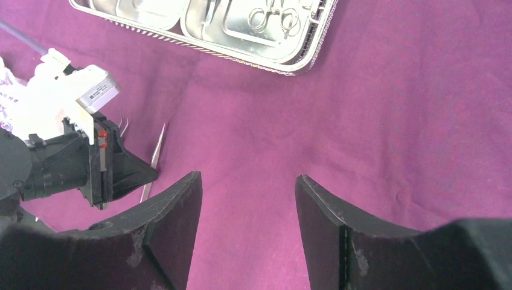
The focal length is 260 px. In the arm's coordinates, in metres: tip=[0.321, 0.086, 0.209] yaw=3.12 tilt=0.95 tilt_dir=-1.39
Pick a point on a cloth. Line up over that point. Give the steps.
Cloth: at (388, 123)
Going straight down, the gripper lands at: (290, 170)
Gap right in the picture ≈ 0.116 m
Gap up in the picture ≈ 0.055 m
Picture right, in the arm's axes = (cos(yaw), sin(yaw)) = (cos(3.12), sin(3.12)) = (-1.000, 0.022)
Picture up, in the arm's axes = (-sin(yaw), cos(yaw)) = (-0.022, -1.000)
Move = gap right × picture right + gap up × picture up = 0.116 × (-1.000, 0.022) + 0.055 × (-0.022, -1.000) = (-0.117, -0.052) m
Goal = tip + move = (0.321, 0.086) + (-0.117, -0.052) = (0.204, 0.034) m
Distance to move = √((-0.117)² + (-0.052)²) = 0.128 m
Lined up before the move (within 0.02 m)? 0.128 ≥ 0.02, so no
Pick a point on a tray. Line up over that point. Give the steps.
Tray: at (214, 26)
Going straight down, the gripper lands at: (290, 170)
Gap right in the picture ≈ -0.101 m
Gap up in the picture ≈ 0.198 m
Picture right, in the arm's axes = (cos(yaw), sin(yaw)) = (cos(3.12), sin(3.12)) = (-1.000, 0.022)
Picture up, in the arm's axes = (-sin(yaw), cos(yaw)) = (-0.022, -1.000)
Move = gap right × picture right + gap up × picture up = -0.101 × (-1.000, 0.022) + 0.198 × (-0.022, -1.000) = (0.097, -0.200) m
Goal = tip + move = (0.321, 0.086) + (0.097, -0.200) = (0.418, -0.114) m
Distance to move = √(0.097² + (-0.200)²) = 0.222 m
Lined up before the move (within 0.02 m)? 0.222 ≥ 0.02, so no
